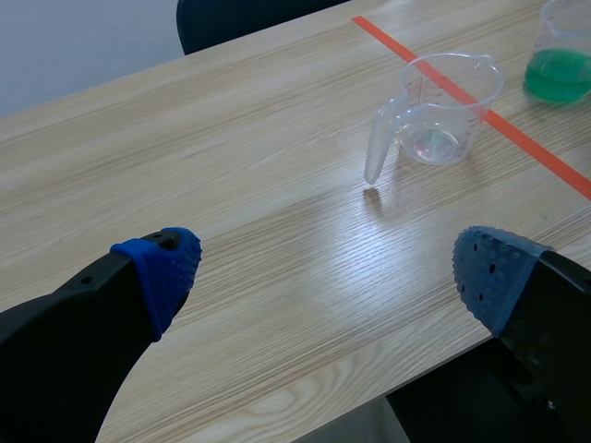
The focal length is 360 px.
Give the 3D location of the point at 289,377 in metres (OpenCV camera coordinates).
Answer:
(-0.007, 0.114, 0.279)

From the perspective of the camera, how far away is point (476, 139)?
1.337ft

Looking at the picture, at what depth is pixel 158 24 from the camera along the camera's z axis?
0.91m

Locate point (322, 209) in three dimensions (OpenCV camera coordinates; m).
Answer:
(0.025, -0.020, 0.373)

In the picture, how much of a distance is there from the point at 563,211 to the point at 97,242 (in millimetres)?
466

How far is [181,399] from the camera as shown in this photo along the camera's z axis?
0.28m

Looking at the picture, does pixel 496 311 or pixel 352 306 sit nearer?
pixel 496 311

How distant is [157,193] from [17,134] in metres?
0.28

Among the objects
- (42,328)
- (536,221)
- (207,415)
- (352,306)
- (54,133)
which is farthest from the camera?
(54,133)

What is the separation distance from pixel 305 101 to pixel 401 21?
0.825ft

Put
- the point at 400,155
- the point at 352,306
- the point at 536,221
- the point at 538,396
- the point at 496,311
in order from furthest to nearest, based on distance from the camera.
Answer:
the point at 538,396, the point at 400,155, the point at 536,221, the point at 352,306, the point at 496,311

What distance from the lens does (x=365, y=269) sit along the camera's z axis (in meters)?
0.33

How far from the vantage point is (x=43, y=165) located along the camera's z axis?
0.47m

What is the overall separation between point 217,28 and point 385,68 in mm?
306

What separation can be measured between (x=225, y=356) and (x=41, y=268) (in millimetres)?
228

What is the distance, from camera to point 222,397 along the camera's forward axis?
27.5 centimetres

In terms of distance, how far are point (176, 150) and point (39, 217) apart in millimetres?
174

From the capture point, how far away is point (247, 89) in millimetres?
519

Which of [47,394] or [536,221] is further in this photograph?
[536,221]

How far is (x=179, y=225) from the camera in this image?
382 millimetres

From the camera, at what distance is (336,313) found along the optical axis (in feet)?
1.00

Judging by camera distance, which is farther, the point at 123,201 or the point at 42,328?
the point at 123,201

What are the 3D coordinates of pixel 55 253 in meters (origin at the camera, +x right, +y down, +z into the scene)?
(-0.255, 0.026, 0.379)
